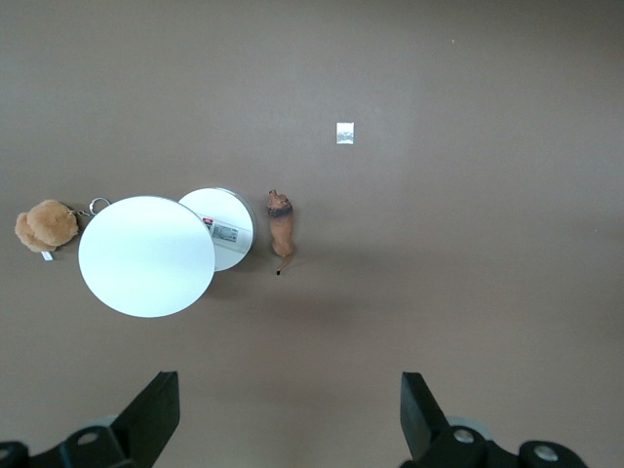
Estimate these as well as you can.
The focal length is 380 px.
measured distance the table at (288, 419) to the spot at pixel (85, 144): 0.522 meters
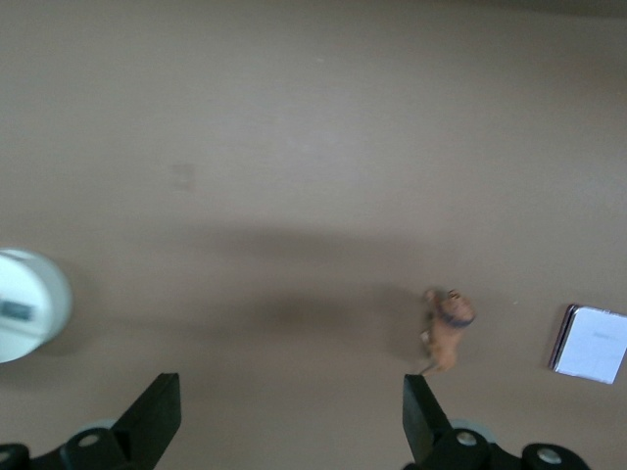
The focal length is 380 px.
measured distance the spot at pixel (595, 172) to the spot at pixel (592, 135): 0.043 meters
